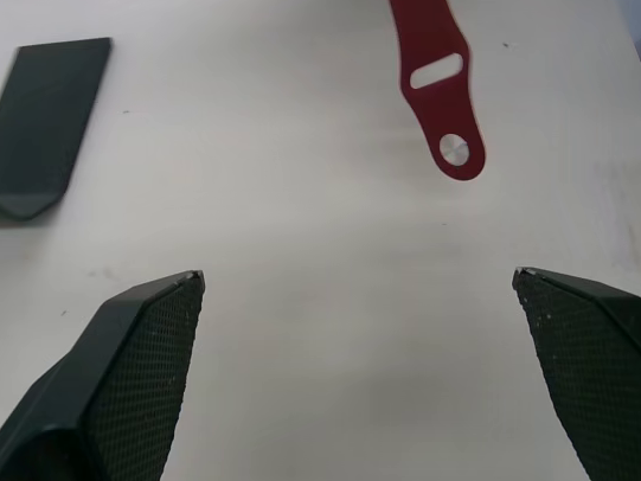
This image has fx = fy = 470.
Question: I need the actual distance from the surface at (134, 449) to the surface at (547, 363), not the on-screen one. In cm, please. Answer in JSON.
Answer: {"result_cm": 7.5}

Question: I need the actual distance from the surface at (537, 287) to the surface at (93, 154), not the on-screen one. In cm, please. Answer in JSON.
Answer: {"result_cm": 23.9}

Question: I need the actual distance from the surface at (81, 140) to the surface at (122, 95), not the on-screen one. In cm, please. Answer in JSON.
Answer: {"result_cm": 3.6}

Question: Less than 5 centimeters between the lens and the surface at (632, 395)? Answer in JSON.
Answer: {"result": false}

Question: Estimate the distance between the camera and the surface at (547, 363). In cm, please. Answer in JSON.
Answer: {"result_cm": 8.9}

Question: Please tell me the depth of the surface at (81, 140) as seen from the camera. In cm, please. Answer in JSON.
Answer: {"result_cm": 26.0}

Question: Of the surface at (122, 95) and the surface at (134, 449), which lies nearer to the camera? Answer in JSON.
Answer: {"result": "surface at (134, 449)"}

